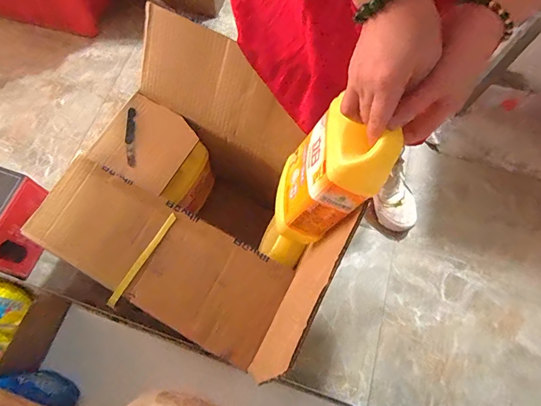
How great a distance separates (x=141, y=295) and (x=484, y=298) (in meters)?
0.70

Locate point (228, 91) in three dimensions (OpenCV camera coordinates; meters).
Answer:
(-0.069, -0.180, 0.570)

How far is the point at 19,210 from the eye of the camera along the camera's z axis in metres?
0.64

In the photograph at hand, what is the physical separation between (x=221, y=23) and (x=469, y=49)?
0.89m

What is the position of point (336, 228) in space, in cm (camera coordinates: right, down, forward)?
(8.2, 3.2, 46.2)

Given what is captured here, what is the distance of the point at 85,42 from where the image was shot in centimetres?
94.8

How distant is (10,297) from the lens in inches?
19.99

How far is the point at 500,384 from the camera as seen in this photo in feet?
2.45

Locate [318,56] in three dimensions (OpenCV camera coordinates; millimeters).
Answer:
(65, -203, 495)

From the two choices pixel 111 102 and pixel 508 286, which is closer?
pixel 508 286

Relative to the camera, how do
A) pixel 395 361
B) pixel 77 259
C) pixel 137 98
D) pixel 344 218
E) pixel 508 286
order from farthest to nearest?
pixel 508 286 > pixel 395 361 > pixel 137 98 > pixel 77 259 > pixel 344 218

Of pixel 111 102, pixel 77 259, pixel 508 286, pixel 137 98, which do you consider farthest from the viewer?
pixel 111 102

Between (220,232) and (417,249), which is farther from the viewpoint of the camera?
(417,249)

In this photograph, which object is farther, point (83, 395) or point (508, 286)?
point (508, 286)

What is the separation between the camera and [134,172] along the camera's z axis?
1.904 feet

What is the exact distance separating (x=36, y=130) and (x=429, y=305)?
99.6 cm

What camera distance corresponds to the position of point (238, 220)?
77.9 centimetres

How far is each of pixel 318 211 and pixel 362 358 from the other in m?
0.43

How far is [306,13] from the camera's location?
473 millimetres

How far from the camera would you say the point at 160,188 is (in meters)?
0.58

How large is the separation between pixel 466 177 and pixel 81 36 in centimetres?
107.3

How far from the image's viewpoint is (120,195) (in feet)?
1.83
